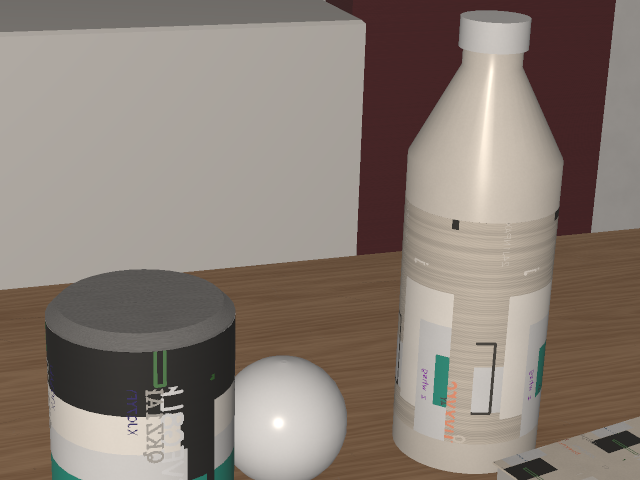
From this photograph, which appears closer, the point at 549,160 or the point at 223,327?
the point at 223,327

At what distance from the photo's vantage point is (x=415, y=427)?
594 millimetres

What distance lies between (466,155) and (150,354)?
0.596 feet

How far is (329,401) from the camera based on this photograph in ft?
1.82

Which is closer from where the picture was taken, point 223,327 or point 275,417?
point 223,327

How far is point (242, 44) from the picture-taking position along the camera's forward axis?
1.40 metres

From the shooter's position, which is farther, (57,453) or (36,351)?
(36,351)

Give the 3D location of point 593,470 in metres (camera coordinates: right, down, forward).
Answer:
(0.120, 0.101, 0.573)

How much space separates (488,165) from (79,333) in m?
0.20

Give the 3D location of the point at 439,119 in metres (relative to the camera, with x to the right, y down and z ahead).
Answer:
(0.051, -0.052, 0.557)

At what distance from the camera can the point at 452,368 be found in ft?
1.88

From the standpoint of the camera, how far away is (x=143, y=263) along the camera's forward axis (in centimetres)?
144.5

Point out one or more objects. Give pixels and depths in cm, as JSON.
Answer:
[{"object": "bottle", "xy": [477, 259], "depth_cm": 55.4}]

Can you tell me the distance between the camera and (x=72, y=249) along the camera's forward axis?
1.41 m

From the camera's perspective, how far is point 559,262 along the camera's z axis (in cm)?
84.8

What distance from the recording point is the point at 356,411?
0.64 m

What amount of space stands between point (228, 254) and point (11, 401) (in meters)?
0.84

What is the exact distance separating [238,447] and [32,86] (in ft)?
2.84
